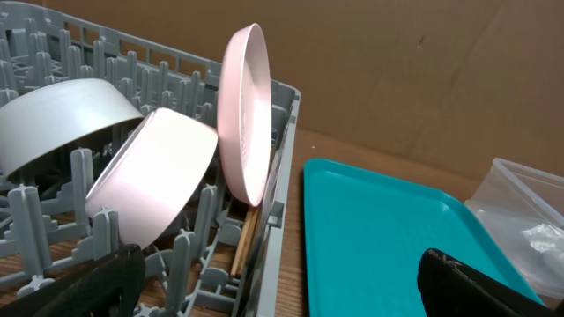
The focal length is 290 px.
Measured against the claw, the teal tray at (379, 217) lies right.
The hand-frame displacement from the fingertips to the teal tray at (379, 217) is 5.6 inches to the right, 7.4 inches down and 10.6 inches forward.
